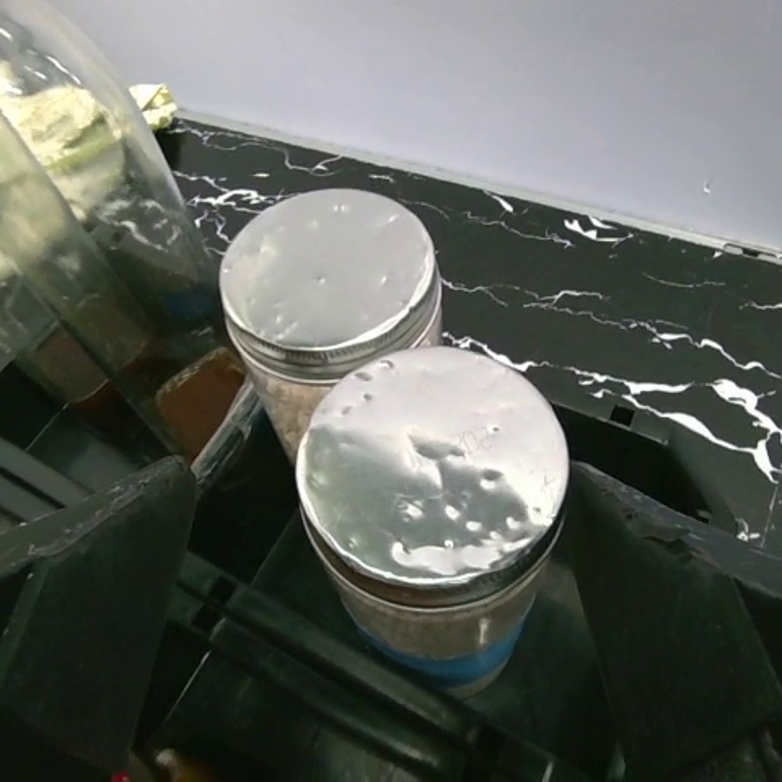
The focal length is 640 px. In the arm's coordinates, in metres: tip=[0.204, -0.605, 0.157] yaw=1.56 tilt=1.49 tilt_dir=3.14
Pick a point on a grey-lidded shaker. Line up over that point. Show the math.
Grey-lidded shaker: at (329, 281)
Spot straight below the gripper: (377, 479)
Error right in the image ≈ -0.009 m
Error up in the image ≈ 0.044 m
Image right, in the arm's axes = (cos(yaw), sin(yaw)) = (cos(1.56), sin(1.56)) = (0.011, 1.000)
Image up, in the arm's axes = (-sin(yaw), cos(yaw)) = (-1.000, 0.011)
Move = error right * image right + error up * image up = -0.009 * (0.011, 1.000) + 0.044 * (-1.000, 0.011) = (-0.044, -0.009) m
New position = tip + move = (0.204, -0.605) + (-0.044, -0.009) = (0.160, -0.614) m
Length of the move = sqrt((-0.044)^2 + (-0.009)^2) = 0.045 m
Lined up to begin with (within 0.02 m)? 0.045 >= 0.02, so no
